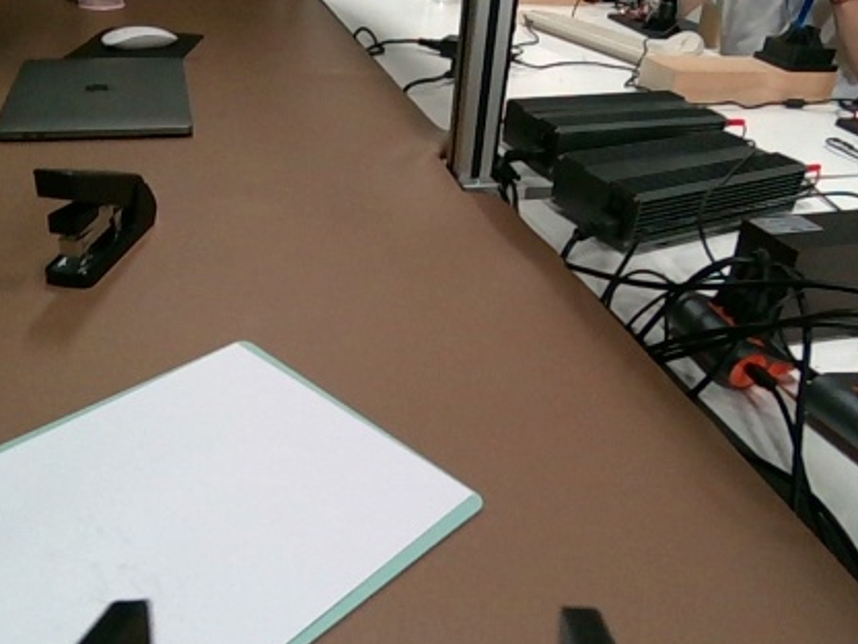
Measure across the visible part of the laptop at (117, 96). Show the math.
True size ≈ 21.4 cm
Endpoints: (6, 100), (189, 95)
Size in pixels = √((189 - 6)² + (100 - 95)²) = 183 px
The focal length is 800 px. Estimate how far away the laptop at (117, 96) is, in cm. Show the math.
Depth = focal length × true size / size in pixels = 800 × 21.4 / 183 = 93.6 cm
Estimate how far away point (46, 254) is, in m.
0.654
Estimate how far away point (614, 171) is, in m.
0.764
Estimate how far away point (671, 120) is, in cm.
92.1
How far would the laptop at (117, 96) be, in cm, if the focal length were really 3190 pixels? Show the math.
Depth = focal length × true size / size in pixels = 3190 × 21.4 / 183 = 373.0 cm
